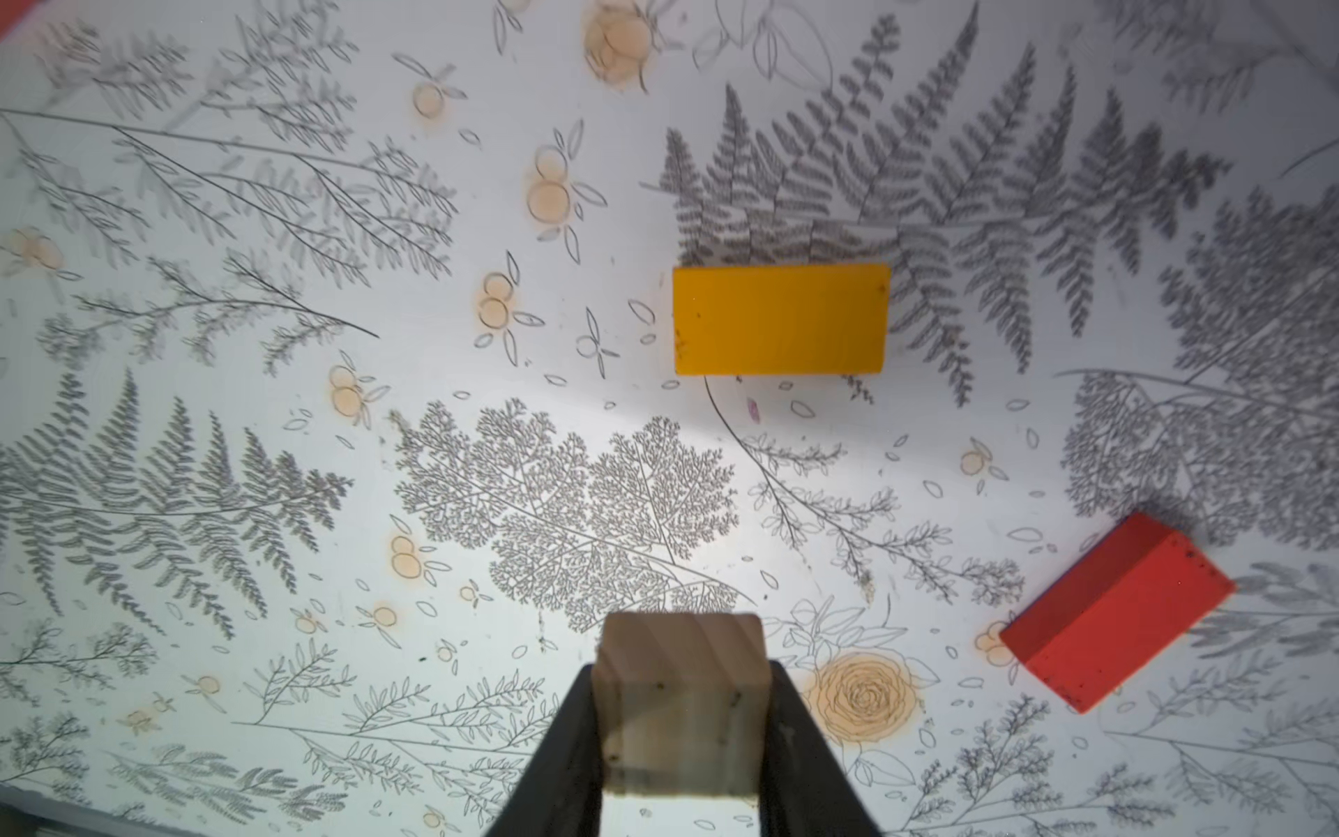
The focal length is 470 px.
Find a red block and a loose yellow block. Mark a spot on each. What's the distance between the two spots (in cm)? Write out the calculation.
Red block: at (1116, 609), depth ≈ 14.9 cm
Loose yellow block: at (777, 318), depth ≈ 13.4 cm
Gap across the image ≈ 13.9 cm
Depth gap = 14.9 − 13.4 = 1.5 cm
Distance = √(gap across the image² + depth gap²) = √(13.9² + 1.5²) = 14.0 cm
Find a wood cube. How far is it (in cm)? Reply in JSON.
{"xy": [681, 715], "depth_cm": 7.8}
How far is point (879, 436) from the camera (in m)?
0.155
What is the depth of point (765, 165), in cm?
13.8
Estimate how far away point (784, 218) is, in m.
0.141
